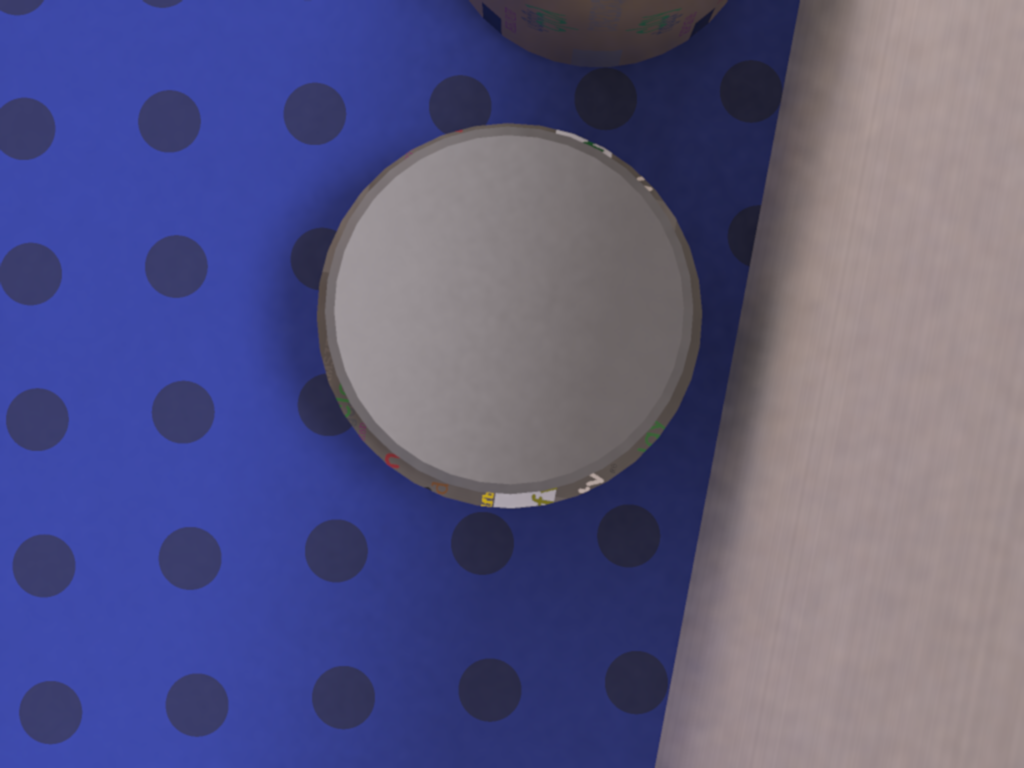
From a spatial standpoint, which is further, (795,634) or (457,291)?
(457,291)

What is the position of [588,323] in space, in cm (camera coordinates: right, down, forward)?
(1.5, -1.2, 46.3)

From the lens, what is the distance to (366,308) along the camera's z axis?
0.46m

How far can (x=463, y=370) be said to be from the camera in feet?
1.52

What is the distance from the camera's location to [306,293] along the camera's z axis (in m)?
0.56

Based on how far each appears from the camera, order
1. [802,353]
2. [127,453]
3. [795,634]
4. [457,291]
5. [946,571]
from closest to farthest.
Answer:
[946,571], [795,634], [802,353], [457,291], [127,453]

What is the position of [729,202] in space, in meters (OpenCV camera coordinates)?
(0.052, -0.043, 0.560)

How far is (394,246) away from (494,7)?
0.09 metres

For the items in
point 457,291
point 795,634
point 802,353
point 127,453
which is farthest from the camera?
point 127,453

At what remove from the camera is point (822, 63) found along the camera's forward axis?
477 mm

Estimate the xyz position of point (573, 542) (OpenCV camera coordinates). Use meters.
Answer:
(0.015, 0.038, 0.558)

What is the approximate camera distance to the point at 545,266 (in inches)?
18.24

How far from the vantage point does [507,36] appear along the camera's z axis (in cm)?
55.2

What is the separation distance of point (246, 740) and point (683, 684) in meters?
0.11

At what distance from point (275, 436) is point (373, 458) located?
0.94 inches

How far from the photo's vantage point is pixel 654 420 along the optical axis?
46.4 centimetres

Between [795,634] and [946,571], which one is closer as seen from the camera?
[946,571]

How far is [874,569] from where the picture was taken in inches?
11.43

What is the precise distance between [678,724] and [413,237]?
0.13 metres

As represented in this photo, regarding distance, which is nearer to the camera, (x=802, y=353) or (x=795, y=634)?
(x=795, y=634)

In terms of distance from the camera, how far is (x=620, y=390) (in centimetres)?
46.3

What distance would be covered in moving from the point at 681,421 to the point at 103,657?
5.84 inches

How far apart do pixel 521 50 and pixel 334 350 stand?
0.416ft
